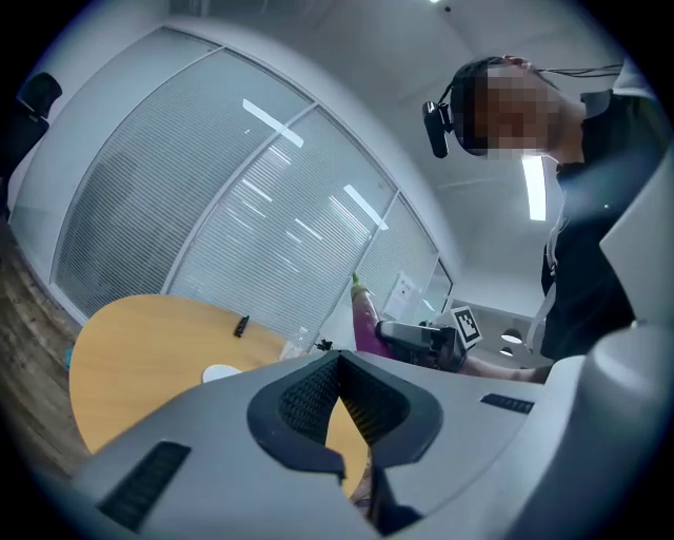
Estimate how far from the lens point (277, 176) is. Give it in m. 0.939
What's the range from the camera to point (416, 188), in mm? 1651
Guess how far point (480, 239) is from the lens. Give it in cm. 198.4
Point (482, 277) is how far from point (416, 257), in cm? 158.2
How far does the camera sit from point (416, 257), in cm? 174.6
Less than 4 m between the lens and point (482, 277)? Yes.
